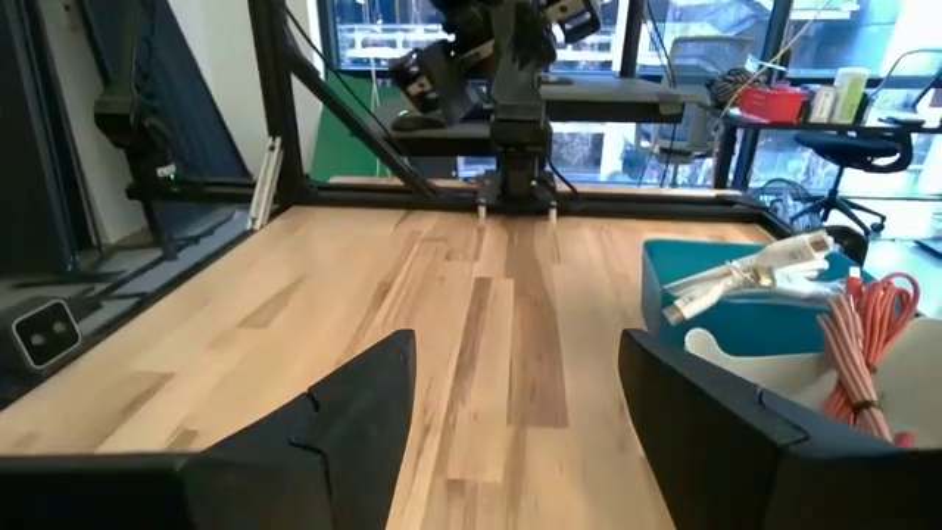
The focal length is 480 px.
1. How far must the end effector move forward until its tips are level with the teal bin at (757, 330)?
214mm ahead.
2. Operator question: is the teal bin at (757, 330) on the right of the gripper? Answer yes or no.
yes
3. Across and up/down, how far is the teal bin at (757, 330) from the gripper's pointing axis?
Move 192mm right and 111mm down.
